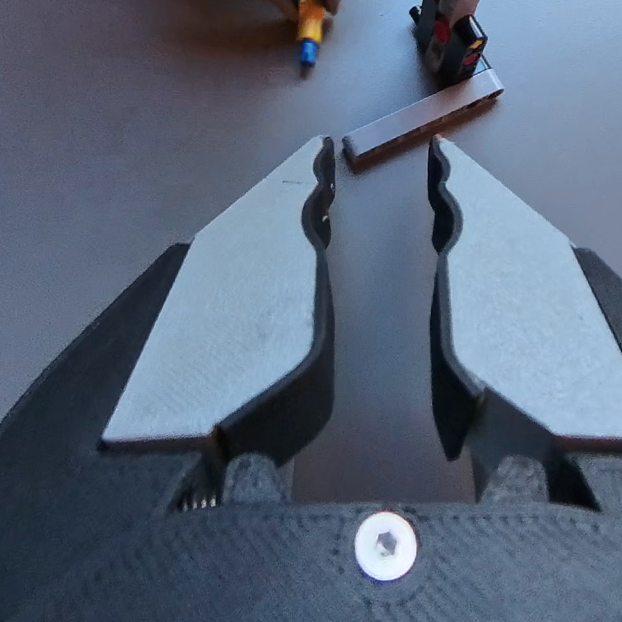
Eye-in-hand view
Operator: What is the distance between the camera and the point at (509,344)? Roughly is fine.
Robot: approx. 8 centimeters
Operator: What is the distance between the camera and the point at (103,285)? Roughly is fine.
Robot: approx. 17 centimeters
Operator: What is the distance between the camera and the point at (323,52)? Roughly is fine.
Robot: approx. 16 centimeters
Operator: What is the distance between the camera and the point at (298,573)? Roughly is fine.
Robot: approx. 6 centimeters
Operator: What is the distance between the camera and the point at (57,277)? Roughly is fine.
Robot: approx. 17 centimeters
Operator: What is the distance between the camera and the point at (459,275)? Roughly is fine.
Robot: approx. 9 centimeters
